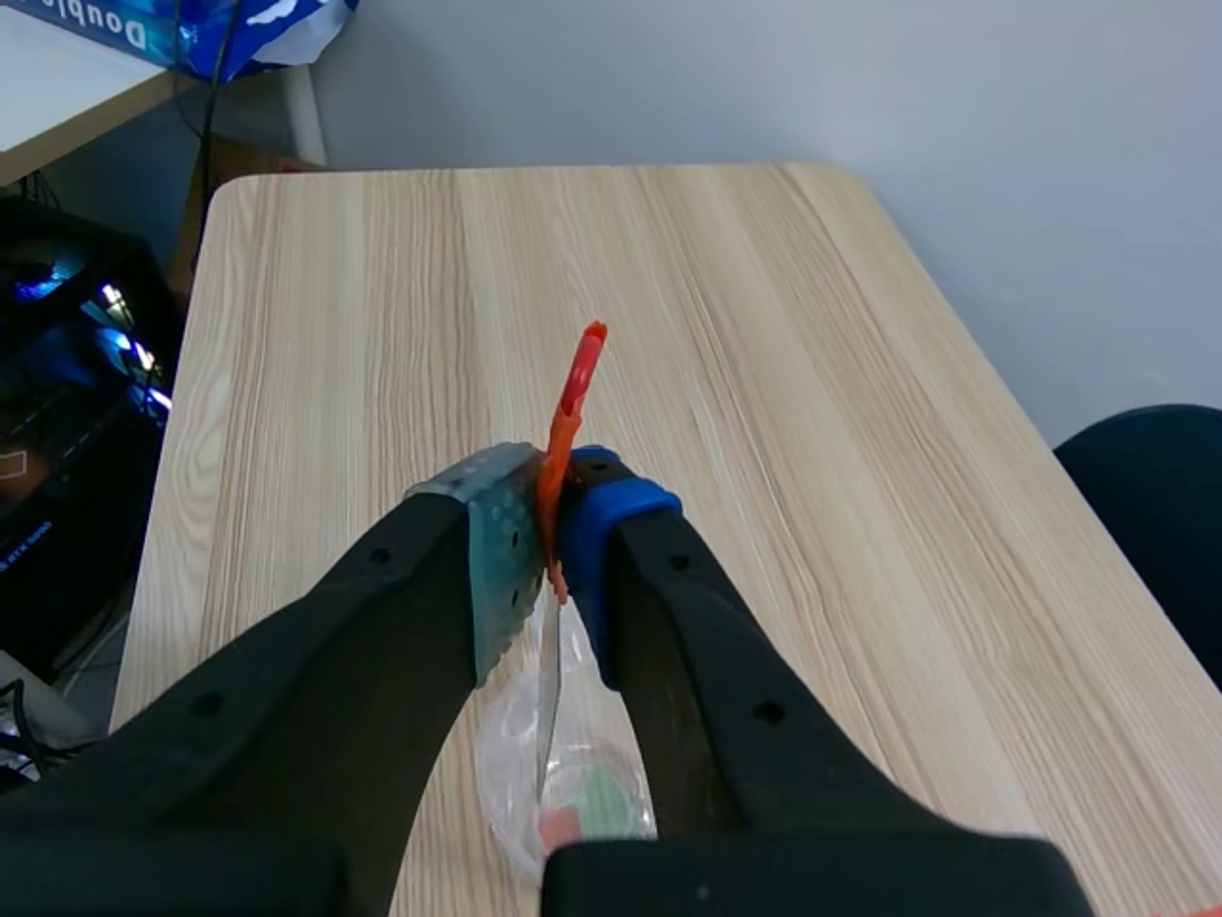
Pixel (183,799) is 325 mm above the work surface.
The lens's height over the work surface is 386 mm.
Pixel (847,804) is 328 mm above the work surface.
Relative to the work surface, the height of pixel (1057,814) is 0 mm.
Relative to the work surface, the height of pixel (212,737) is 322 mm.
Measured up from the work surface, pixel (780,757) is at 325 mm.
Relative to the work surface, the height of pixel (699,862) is 338 mm.
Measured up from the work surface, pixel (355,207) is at 0 mm.
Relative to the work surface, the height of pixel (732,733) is 323 mm.
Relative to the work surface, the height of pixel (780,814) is 328 mm.
